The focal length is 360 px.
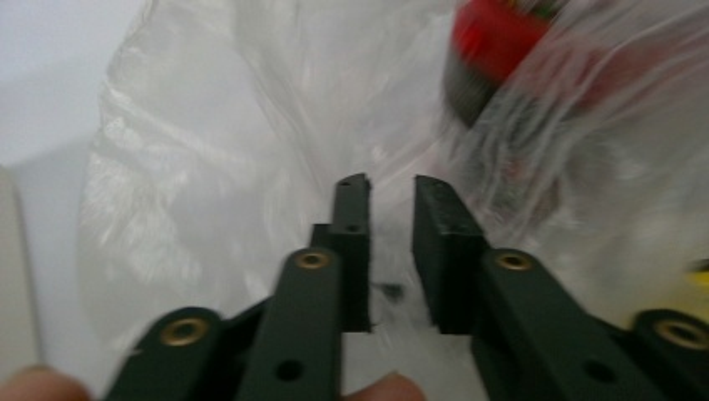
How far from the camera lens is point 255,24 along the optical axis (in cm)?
20.9

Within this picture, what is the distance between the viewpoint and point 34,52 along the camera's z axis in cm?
20.6

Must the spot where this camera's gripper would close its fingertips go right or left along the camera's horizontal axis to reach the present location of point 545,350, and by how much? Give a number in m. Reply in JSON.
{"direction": "right", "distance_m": 0.017}

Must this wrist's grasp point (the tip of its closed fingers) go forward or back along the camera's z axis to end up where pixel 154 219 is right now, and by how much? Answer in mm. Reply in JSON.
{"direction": "forward", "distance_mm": 22}

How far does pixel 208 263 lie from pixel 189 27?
0.514 feet

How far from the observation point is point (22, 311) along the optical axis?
120 mm

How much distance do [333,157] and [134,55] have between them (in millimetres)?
134

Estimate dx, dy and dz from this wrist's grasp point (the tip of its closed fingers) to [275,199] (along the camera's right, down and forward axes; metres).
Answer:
(-0.042, -0.008, 0.033)

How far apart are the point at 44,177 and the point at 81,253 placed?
4.8 centimetres

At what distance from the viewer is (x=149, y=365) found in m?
0.053

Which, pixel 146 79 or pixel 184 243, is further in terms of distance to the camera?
pixel 146 79

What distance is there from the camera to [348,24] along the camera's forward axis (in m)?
0.204

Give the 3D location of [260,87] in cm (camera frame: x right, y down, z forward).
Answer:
(-4.9, -5.8, 18.6)

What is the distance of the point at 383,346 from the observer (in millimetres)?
100

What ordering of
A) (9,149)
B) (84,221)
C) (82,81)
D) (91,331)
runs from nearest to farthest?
(91,331), (84,221), (9,149), (82,81)

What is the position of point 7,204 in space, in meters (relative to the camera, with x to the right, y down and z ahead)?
(-0.137, 0.002, 0.143)

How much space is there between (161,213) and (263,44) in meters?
0.114

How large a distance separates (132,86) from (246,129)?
0.070 meters

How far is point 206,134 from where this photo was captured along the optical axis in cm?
17.2

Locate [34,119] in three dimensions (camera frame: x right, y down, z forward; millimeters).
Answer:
(-156, -40, 176)

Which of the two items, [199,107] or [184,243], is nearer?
[184,243]

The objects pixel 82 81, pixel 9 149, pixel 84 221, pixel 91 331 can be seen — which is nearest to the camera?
pixel 91 331

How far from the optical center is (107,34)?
0.700ft

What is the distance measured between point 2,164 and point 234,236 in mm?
120

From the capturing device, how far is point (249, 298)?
113 mm

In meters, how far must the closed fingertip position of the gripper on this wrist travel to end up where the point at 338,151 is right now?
0.060

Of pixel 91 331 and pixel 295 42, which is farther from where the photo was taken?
pixel 295 42
